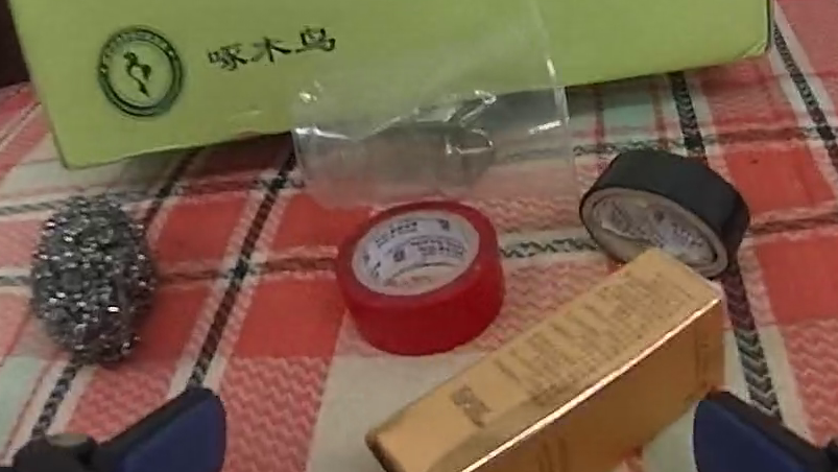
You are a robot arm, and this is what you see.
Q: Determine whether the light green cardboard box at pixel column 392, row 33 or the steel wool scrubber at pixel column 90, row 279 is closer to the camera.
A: That would be the steel wool scrubber.
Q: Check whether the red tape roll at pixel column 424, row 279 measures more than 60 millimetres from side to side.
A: no
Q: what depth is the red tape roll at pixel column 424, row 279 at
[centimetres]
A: The red tape roll at pixel column 424, row 279 sits about 21.0 centimetres away.
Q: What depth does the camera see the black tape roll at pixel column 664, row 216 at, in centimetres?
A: Looks like 20.8 centimetres.
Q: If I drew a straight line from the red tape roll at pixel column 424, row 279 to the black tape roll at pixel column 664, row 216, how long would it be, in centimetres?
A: Roughly 6.8 centimetres in a straight line.
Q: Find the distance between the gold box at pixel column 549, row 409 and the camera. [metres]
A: The camera is 0.150 metres from the gold box at pixel column 549, row 409.
